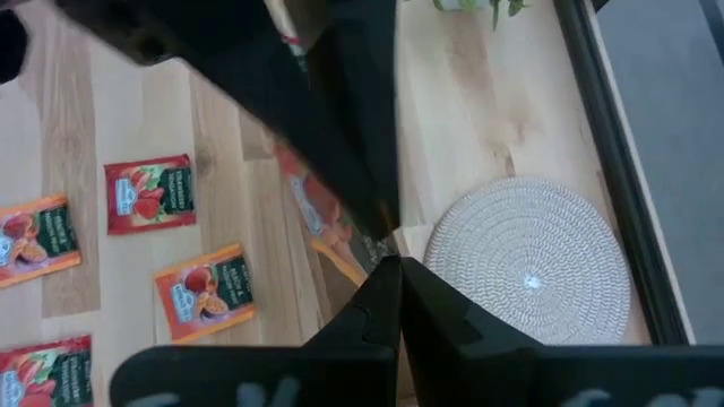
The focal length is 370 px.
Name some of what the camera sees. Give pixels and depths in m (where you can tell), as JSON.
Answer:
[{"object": "sachet", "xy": [322, 221]}, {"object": "round white woven disc", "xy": [532, 260], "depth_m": 0.343}]

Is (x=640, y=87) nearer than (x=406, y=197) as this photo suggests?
No

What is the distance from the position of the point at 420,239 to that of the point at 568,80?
0.789 feet

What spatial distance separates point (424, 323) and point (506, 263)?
293 millimetres

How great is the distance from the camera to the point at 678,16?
1.462 metres

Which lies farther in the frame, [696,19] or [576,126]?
[696,19]

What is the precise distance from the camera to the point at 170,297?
1.023 feet

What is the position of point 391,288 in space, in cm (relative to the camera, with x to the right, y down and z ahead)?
(0.7, 1.9, 8.3)

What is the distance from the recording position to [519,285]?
0.338 meters

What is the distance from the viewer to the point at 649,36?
1.432 meters

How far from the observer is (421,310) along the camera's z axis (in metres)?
0.077

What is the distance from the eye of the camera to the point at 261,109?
78 millimetres

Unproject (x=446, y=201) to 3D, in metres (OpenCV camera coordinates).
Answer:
(0.081, -0.004, 0.354)

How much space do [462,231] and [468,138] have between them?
9.6cm

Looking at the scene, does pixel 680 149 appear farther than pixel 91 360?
Yes

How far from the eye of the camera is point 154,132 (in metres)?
0.341

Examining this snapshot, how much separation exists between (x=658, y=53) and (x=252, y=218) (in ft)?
5.810

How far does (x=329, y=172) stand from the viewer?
88 millimetres
